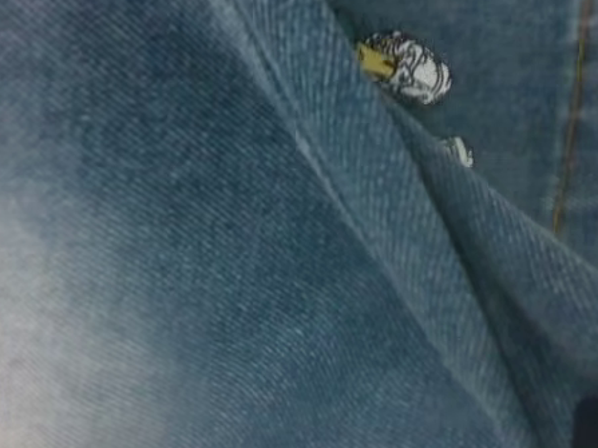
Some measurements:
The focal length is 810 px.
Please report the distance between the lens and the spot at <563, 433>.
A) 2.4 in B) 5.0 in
B) 5.0 in

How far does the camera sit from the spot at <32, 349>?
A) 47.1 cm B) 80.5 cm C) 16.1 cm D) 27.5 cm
C) 16.1 cm

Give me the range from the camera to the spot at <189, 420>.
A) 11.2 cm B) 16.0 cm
B) 16.0 cm

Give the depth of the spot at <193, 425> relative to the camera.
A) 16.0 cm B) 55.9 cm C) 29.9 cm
A) 16.0 cm

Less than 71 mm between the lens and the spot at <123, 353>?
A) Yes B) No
B) No

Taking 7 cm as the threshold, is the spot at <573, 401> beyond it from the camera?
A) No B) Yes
B) Yes

